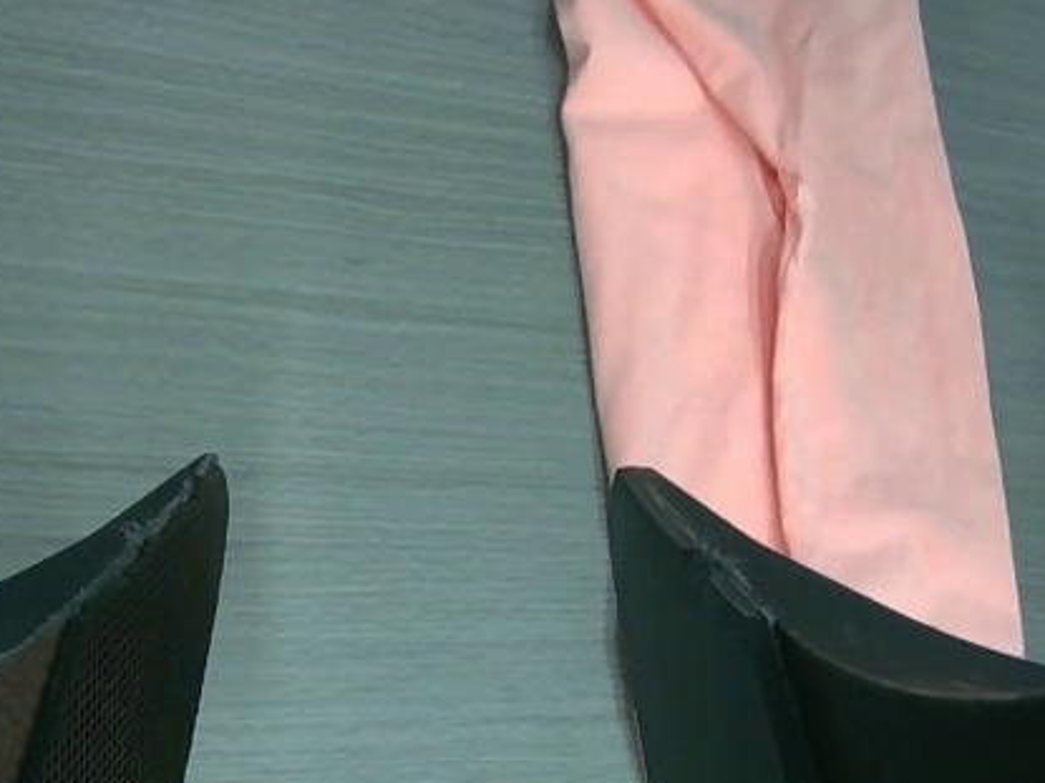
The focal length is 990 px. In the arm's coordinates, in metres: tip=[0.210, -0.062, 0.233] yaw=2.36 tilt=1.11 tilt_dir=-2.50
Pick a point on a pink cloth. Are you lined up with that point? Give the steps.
Pink cloth: at (779, 268)
Going straight down, the gripper lands at: (254, 539)
Offset right in the picture: about 0.227 m
Offset up in the picture: about 0.120 m
Picture right, in the arm's axes = (cos(yaw), sin(yaw)) = (cos(2.36), sin(2.36)) = (-0.710, 0.704)
Picture up, in the arm's axes = (-sin(yaw), cos(yaw)) = (-0.704, -0.710)
Move = offset right * picture right + offset up * picture up = 0.227 * (-0.710, 0.704) + 0.120 * (-0.704, -0.710) = (-0.246, 0.075) m
Goal = tip + move = (0.210, -0.062) + (-0.246, 0.075) = (-0.036, 0.013) m
Length of the move = sqrt((-0.246)^2 + 0.075^2) = 0.257 m
Lined up (within 0.02 m)? 0.257 >= 0.02, so no
